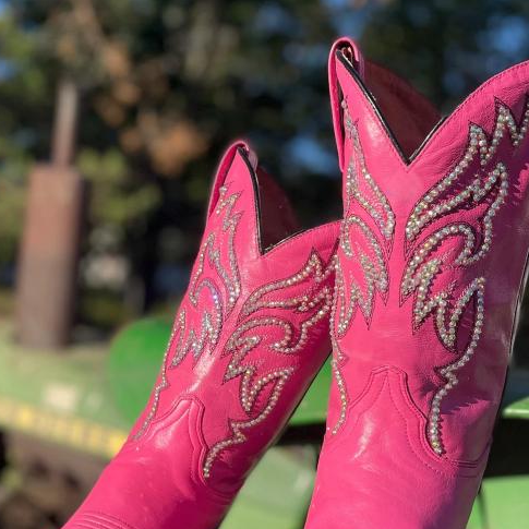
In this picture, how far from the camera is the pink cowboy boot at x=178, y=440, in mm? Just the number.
847
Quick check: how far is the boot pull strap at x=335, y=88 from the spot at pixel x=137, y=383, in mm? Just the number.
392
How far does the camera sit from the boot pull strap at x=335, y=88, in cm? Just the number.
81.8
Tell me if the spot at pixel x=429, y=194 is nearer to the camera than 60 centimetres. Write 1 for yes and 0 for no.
0
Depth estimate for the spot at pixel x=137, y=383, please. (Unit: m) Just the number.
1.155
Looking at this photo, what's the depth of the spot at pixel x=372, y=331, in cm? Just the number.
79.5
